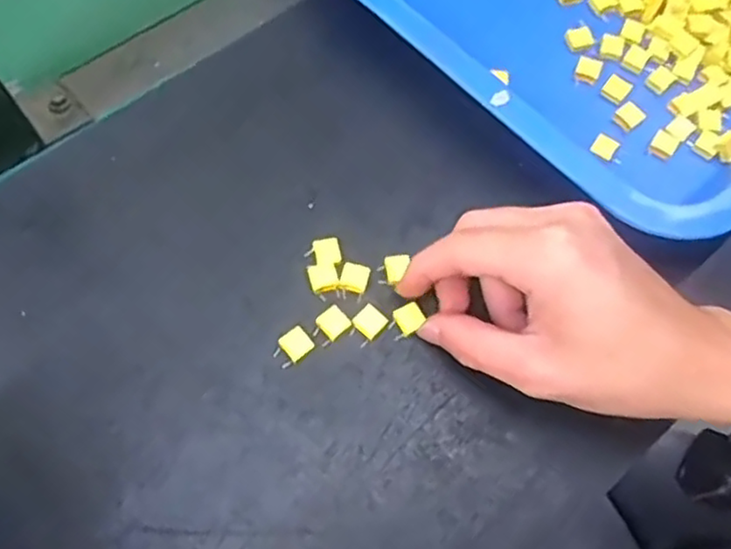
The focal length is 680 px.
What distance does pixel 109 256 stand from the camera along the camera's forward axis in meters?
0.339

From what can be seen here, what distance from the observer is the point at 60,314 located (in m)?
0.329

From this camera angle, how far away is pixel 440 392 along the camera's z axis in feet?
1.046

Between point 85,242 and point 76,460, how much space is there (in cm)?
10.7

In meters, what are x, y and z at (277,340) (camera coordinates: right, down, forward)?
(-0.042, 0.032, 0.324)

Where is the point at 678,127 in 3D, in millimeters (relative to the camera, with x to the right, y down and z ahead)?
(174, -82, 375)

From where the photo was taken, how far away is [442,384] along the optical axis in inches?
12.59

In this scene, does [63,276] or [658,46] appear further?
[658,46]

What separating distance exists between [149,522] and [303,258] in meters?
0.140

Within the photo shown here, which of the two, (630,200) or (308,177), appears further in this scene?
(308,177)

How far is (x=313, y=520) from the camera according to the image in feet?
0.966

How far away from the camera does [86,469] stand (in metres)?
0.301

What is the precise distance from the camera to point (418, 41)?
0.357 m

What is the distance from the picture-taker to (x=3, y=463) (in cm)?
30.0

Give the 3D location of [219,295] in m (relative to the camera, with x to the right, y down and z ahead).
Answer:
(-0.072, 0.011, 0.334)

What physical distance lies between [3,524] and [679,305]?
299 millimetres

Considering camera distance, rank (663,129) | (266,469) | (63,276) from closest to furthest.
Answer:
(266,469) < (63,276) < (663,129)

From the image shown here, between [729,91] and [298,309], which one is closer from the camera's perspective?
[298,309]

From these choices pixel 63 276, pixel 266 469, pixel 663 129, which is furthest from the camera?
pixel 663 129

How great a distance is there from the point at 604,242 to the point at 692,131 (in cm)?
14.4

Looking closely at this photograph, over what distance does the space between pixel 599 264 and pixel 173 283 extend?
0.655 ft

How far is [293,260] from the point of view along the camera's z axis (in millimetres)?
344
